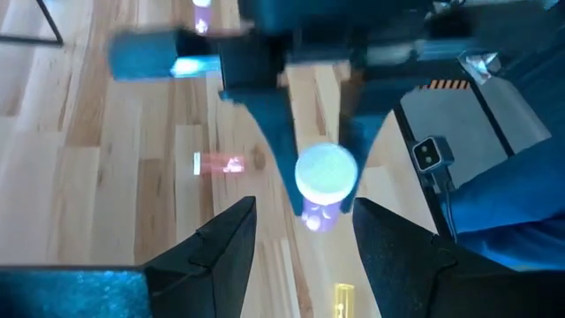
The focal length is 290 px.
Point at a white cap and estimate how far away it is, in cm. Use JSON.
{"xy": [327, 169], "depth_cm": 12.1}
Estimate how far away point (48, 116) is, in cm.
34.9
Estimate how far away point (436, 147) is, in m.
0.421
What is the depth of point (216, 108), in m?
0.414
